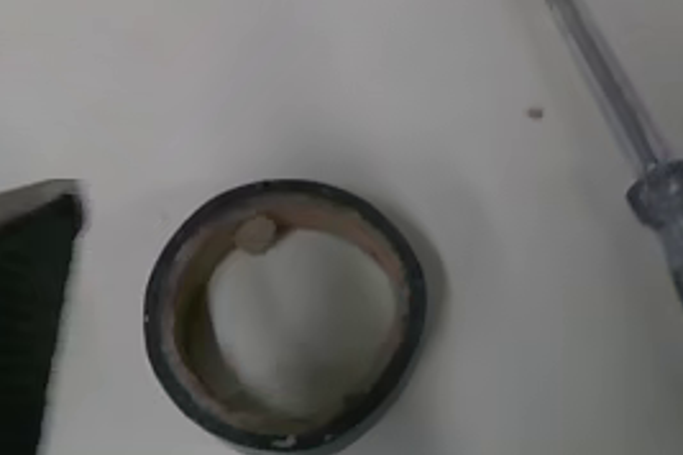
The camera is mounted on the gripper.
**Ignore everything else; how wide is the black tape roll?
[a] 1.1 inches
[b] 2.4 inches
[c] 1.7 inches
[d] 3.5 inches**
c

